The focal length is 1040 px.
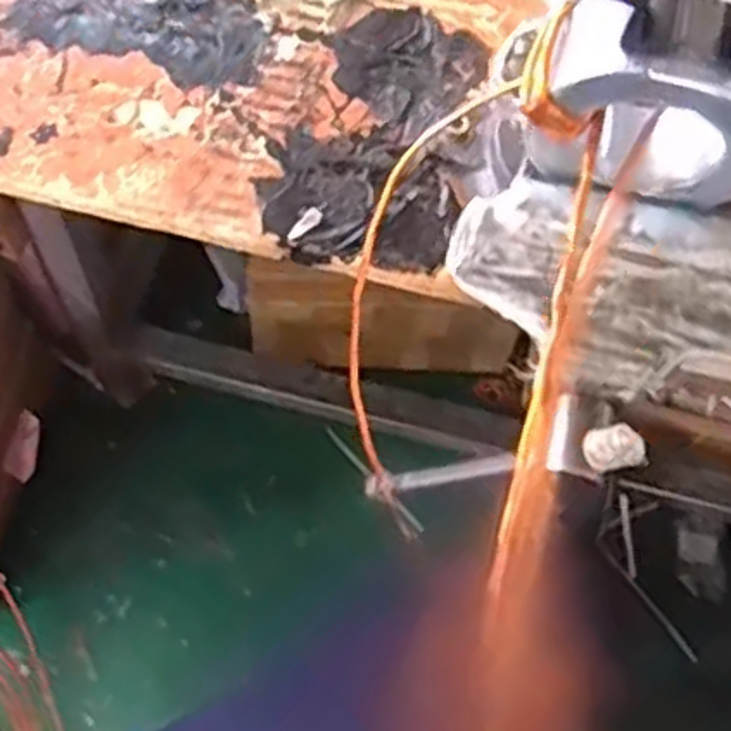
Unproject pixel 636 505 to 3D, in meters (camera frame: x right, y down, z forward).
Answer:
(0.306, 0.157, 1.231)

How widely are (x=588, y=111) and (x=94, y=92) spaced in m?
0.279

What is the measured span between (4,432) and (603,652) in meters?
0.659

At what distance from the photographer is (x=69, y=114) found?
0.486 meters

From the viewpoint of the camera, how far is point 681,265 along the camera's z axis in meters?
0.329

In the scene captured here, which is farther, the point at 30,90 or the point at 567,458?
the point at 30,90

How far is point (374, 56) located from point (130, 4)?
0.419 ft

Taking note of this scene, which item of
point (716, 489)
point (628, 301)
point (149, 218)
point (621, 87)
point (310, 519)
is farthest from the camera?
point (310, 519)

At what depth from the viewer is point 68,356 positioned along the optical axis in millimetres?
1220

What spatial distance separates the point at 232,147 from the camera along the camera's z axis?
486 mm

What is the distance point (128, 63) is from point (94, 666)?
0.834 metres

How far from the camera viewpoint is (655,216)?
331mm

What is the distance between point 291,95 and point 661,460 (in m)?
0.716

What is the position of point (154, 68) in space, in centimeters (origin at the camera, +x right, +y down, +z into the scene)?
(-10.4, -14.7, 49.5)

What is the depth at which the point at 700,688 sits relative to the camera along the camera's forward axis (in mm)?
1106

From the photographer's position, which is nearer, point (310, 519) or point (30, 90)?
point (30, 90)

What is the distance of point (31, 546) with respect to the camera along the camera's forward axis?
1.298 meters

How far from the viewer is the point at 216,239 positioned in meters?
0.472

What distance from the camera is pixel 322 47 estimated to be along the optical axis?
508mm

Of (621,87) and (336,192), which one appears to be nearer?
(621,87)

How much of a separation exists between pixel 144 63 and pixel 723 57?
303 millimetres

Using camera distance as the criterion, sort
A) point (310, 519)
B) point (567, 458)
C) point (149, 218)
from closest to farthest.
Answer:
point (567, 458) → point (149, 218) → point (310, 519)

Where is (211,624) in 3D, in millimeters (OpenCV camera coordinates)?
(-172, 284, 1150)
